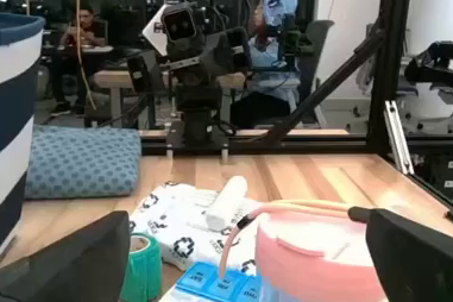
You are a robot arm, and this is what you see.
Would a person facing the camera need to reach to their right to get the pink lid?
no
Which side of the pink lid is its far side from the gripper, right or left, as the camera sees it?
right
